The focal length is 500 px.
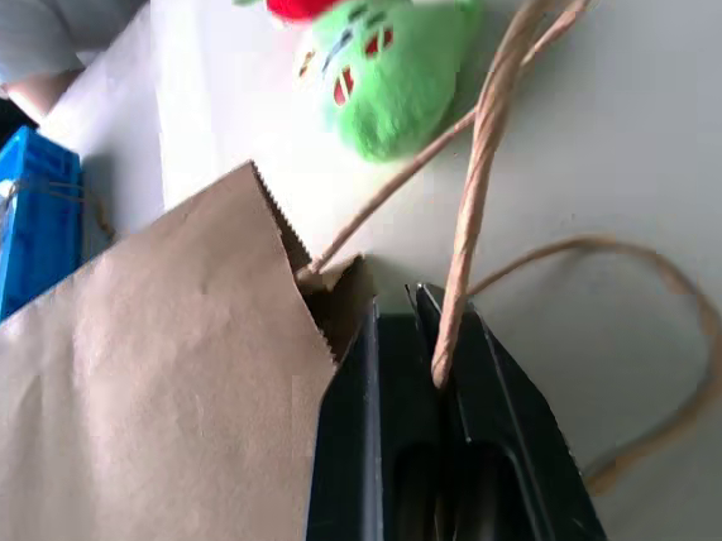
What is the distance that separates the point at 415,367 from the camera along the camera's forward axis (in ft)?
0.221

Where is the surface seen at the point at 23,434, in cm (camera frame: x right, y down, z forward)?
(-9.7, 4.7, 14.4)

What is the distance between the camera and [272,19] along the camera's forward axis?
1.078ft

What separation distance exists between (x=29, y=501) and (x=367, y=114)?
167 mm

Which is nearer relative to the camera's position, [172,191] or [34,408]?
[34,408]

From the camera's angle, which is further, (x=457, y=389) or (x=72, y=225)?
(x=72, y=225)

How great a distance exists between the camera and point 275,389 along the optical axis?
0.356ft

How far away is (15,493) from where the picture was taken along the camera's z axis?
0.439ft

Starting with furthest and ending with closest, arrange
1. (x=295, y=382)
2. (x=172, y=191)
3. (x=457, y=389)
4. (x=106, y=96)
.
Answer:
1. (x=106, y=96)
2. (x=172, y=191)
3. (x=295, y=382)
4. (x=457, y=389)

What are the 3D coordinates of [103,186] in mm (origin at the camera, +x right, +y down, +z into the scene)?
(-217, -71, 422)

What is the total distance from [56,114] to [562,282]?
26.24 inches

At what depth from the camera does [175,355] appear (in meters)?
0.129

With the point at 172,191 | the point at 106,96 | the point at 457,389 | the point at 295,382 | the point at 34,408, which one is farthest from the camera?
the point at 106,96

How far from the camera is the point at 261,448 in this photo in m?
0.104

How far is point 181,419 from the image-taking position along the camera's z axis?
119 millimetres

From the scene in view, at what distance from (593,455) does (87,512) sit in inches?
5.33

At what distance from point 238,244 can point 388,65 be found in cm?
9.9

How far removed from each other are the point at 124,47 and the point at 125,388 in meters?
0.516

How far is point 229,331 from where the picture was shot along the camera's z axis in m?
0.123

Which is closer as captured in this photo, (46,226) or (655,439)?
(655,439)

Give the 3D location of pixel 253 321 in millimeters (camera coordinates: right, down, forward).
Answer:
(-26, 12, 121)

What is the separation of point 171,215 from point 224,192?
21 mm

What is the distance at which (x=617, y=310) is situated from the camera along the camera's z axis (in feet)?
0.495
